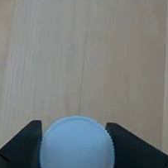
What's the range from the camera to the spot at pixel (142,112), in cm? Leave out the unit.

15.4

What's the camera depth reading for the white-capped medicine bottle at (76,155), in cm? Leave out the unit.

8.9

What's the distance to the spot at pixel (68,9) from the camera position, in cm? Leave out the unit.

16.5

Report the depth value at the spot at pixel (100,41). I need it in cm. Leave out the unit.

16.1

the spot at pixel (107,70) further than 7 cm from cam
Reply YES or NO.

YES

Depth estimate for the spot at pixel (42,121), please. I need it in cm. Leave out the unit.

15.1

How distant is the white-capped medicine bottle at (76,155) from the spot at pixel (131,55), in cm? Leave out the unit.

8.7

